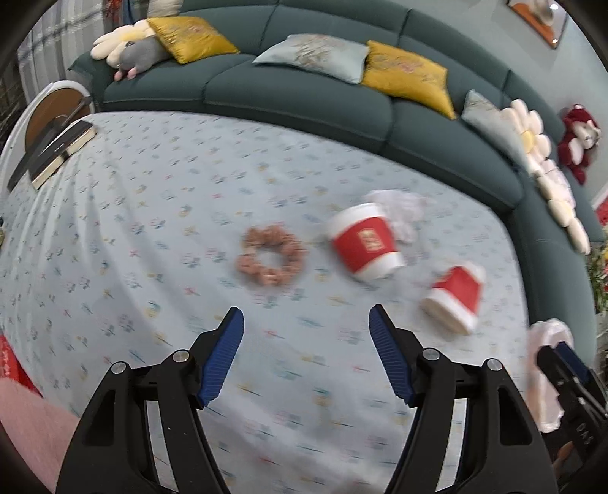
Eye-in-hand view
Any idea how far the spot at (366, 335) is from the spot at (135, 242) in cm? Just the number.
30.1
Estimate the distance that separates the spot at (398, 282) and the spot at (385, 55). Answer in cm. Just the number.
107.5
The spot at (182, 230) — depth in cm? Just the number.
26.3
The spot at (366, 335) or the spot at (221, 123), farther from camera?
spot at (221, 123)
